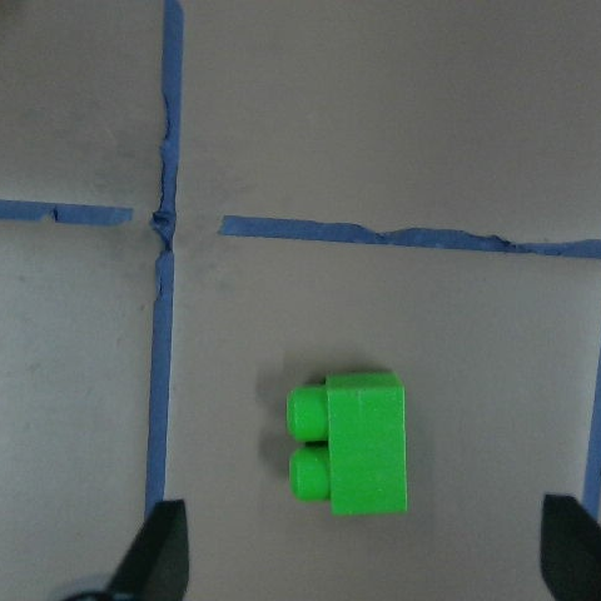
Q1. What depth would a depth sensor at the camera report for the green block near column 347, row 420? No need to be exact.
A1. Roughly 280 millimetres from the viewpoint.

